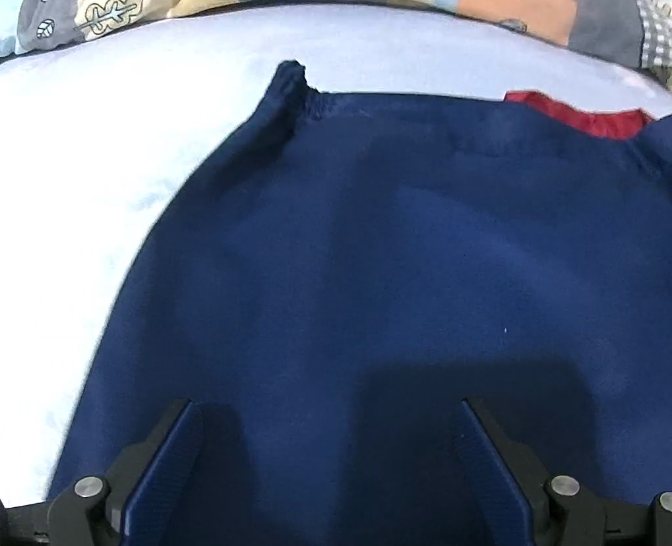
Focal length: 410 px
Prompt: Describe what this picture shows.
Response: A navy blue piece of clothing or cloth lies spread on a pale surface beneath a robot gripper's two open fingers, with a bit of red fabric at its upper edge and a colorful patterned fabric along the top of the view.

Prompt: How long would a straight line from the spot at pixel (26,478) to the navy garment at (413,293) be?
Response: It comes to 0.19 m.

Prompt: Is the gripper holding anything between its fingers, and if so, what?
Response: No, the gripper's fingers are open and not holding anything.

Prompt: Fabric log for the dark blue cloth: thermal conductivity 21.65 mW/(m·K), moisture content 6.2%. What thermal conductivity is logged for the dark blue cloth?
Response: 21.65 mW/(m·K)

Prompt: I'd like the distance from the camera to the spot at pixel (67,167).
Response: The depth is 0.27 m.

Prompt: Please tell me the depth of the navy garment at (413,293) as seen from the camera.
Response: Close to 0.15 m.

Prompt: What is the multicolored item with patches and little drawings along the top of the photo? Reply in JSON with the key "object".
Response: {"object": "patterned fabric, possibly a quilt or bedding"}

